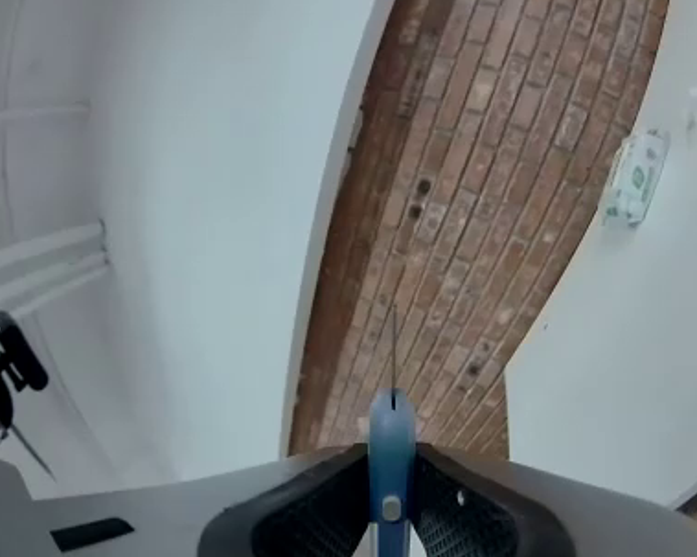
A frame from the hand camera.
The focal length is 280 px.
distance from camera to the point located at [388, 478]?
About 9.3 cm.
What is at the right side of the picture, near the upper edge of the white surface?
It is a small white and clear package with green markings.
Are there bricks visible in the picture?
Yes, bricks are visible in the picture.
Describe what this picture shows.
A gripper holds a blue object with a thin metal tip in front of a brick surface, with white surfaces on both sides and a small package on the right.
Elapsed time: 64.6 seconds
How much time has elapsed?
The elapsed time is 64.6 seconds.
